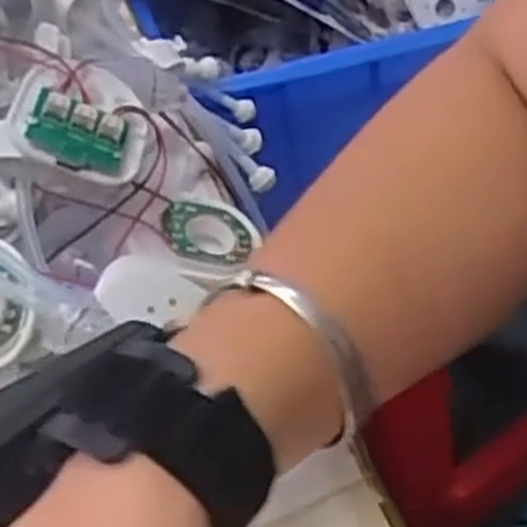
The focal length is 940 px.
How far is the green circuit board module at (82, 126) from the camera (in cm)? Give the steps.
Opposite edges: (28, 116), (125, 154)
Real span ≈ 3.9 cm
Span in the image = sqrt((125 - 28)^2 + (154 - 116)^2) = 104 px
Distance = focal length * real span / span in the image = 940 * 3.9 / 104 = 35.2 cm
